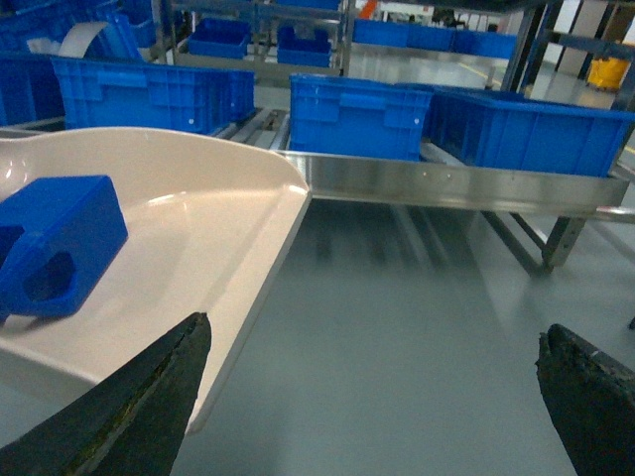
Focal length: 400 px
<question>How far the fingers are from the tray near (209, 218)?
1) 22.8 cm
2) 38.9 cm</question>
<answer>1)</answer>
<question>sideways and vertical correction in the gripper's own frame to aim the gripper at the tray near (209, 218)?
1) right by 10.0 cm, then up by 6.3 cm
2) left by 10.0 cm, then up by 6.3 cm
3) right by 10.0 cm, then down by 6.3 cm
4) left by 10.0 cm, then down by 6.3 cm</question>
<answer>4)</answer>
